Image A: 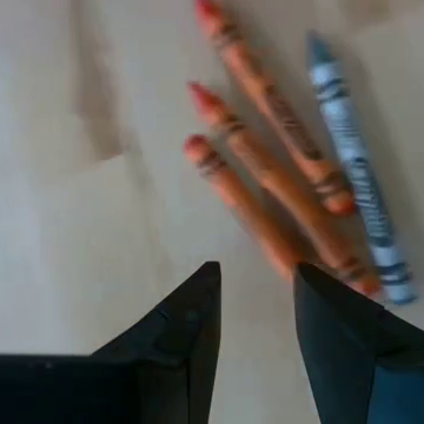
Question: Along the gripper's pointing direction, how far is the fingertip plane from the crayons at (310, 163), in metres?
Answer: 0.02 m

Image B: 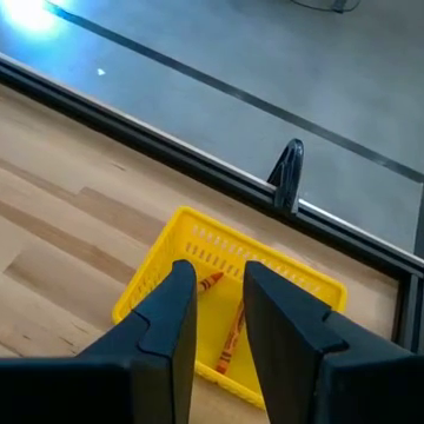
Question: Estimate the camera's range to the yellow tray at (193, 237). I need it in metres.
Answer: 0.33 m

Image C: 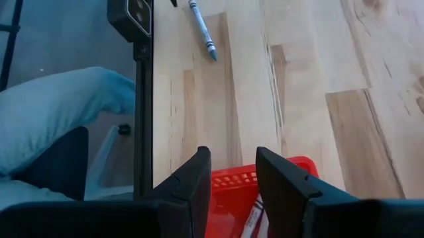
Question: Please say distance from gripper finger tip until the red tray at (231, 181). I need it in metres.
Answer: 0.08 m

